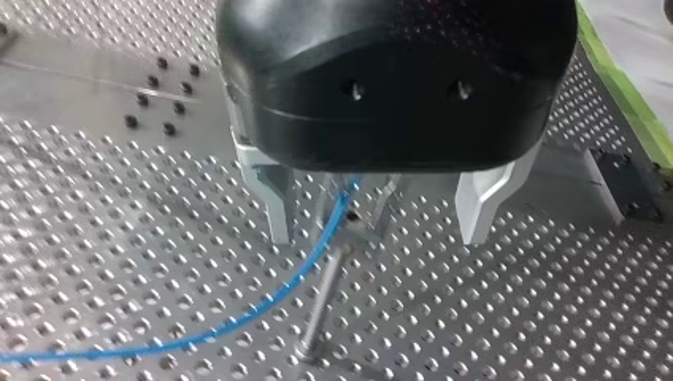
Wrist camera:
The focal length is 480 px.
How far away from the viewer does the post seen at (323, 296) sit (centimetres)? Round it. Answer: Approximately 25 centimetres
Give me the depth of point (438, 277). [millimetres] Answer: Approximately 362 millimetres
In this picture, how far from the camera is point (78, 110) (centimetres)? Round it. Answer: Approximately 40 centimetres
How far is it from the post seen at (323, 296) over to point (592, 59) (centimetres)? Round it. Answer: Approximately 63 centimetres
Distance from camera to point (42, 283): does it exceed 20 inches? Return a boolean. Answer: False
